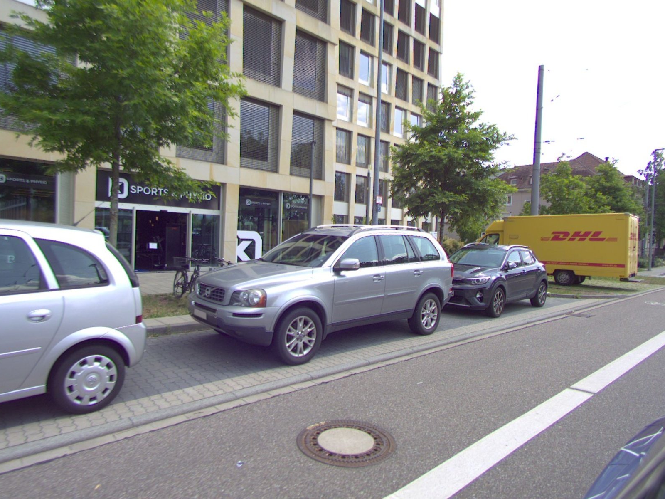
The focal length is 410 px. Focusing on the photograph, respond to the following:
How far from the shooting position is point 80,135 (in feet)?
23.8

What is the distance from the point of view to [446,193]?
48.6 ft

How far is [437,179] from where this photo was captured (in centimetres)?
1563

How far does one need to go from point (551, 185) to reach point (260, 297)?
25274mm

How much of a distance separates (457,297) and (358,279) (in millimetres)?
4180

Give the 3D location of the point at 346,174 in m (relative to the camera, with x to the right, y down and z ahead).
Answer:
(1.23, -6.53, 37.59)

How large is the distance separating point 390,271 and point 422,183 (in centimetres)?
1266

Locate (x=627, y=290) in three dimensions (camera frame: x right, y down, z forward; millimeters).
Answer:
(10484, 1414, 15566)

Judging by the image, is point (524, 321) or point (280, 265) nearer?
point (280, 265)

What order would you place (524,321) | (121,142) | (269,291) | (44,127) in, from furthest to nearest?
(524,321), (121,142), (44,127), (269,291)

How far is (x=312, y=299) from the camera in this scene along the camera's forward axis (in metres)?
5.13

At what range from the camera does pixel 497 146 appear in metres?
15.7

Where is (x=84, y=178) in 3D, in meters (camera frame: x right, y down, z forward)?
(-8.12, -2.24, 12.92)

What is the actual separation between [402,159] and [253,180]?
6.30 m

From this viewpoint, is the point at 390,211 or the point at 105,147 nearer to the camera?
the point at 105,147

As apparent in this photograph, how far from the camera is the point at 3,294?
300 cm

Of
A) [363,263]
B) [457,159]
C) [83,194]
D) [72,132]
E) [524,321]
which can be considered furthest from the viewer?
[457,159]

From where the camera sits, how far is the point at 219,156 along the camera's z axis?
16.7 metres

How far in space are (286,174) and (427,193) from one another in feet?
21.5

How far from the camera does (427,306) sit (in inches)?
281

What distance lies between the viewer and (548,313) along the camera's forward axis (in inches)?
387

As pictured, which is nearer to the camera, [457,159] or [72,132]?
[72,132]

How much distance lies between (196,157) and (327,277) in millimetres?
12513
